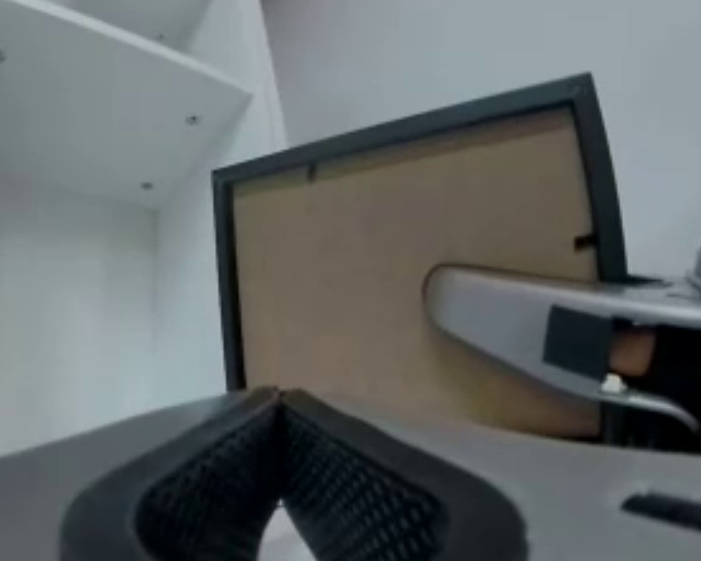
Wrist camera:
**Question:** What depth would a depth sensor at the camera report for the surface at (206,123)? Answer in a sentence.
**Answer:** The z-distance from the camera to the surface at (206,123) is 34.0 cm.

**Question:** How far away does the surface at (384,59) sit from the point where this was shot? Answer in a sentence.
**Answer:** The surface at (384,59) lies at roughly 70.3 cm from the camera.

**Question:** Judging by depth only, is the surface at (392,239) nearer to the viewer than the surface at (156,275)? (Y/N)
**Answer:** Y.

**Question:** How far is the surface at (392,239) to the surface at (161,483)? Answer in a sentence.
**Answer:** The distance from the surface at (392,239) to the surface at (161,483) is 13.4 cm.

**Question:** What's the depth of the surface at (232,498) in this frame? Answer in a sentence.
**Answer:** The surface at (232,498) appears at a camera distance of 8.8 cm.

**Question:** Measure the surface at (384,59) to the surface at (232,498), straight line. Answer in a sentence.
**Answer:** The real-world distance between the surface at (384,59) and the surface at (232,498) is approximately 80.1 cm.

